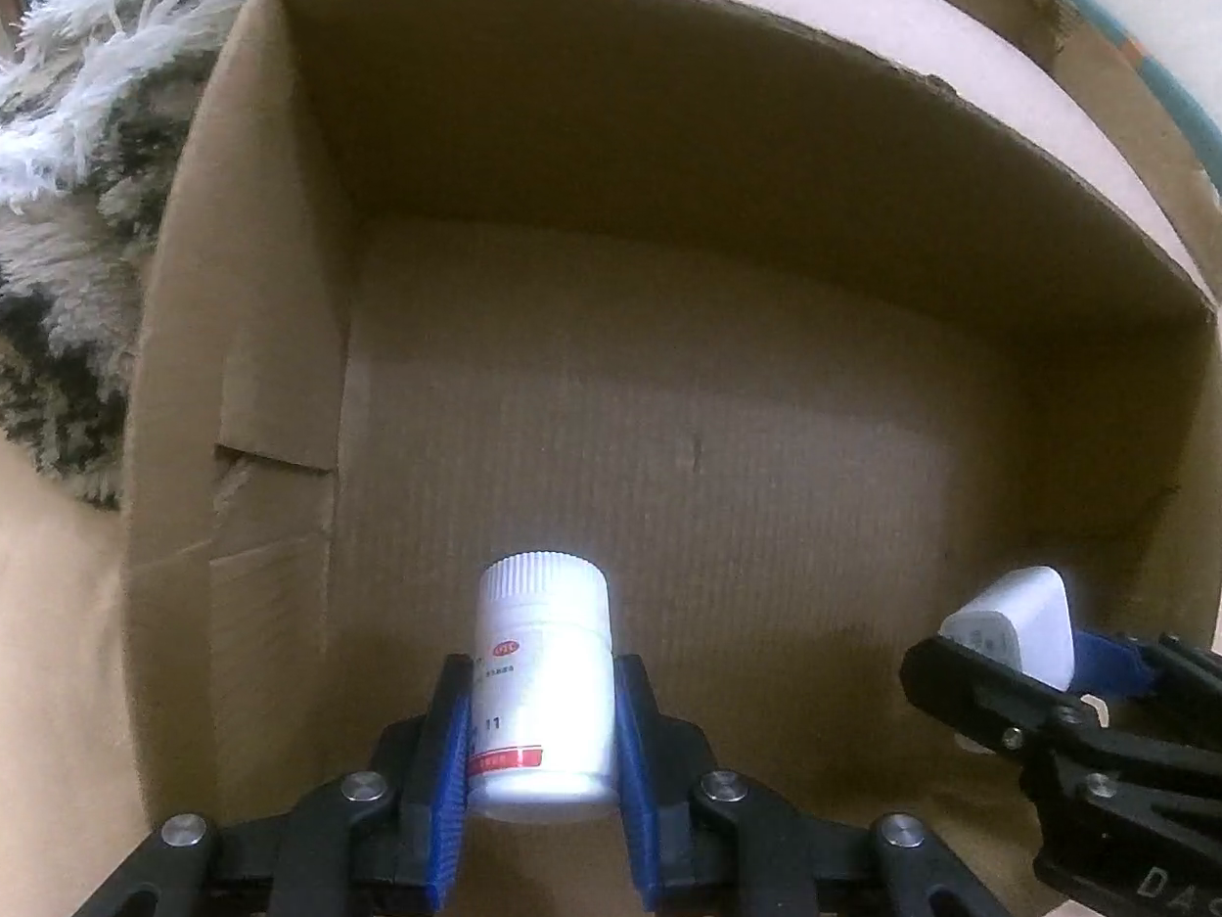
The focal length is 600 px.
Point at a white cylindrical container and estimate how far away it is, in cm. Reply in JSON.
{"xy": [540, 763], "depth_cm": 8.9}
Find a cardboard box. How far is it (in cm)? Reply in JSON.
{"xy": [611, 220], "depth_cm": 16.0}
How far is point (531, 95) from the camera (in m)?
0.101
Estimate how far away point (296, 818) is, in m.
0.070
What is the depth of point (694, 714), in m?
0.178
